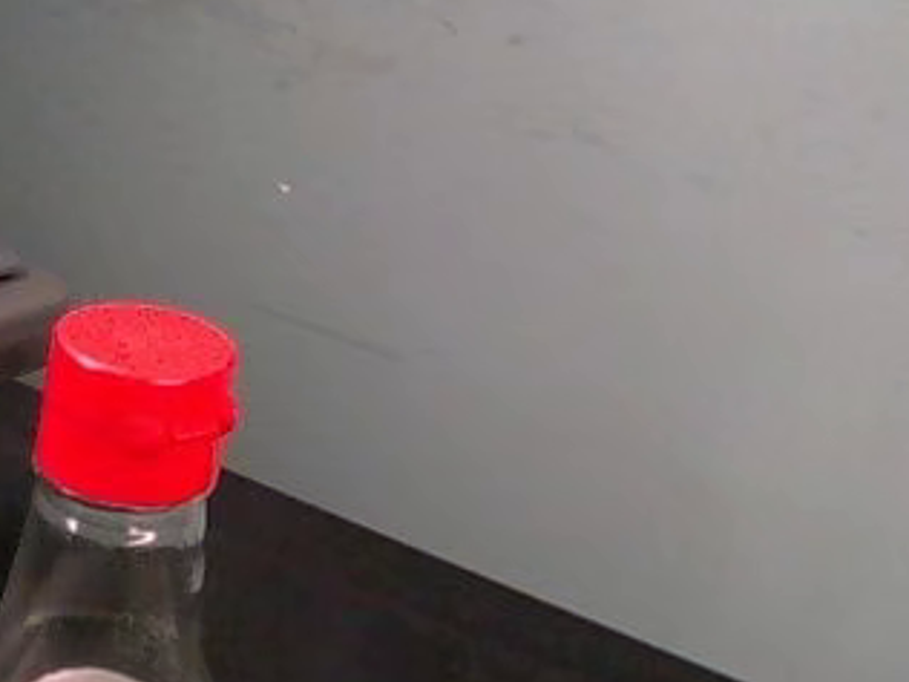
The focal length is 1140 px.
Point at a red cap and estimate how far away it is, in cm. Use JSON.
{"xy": [136, 424], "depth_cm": 16.6}
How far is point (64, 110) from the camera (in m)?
0.818
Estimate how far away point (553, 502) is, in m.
0.773
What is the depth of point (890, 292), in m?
0.662
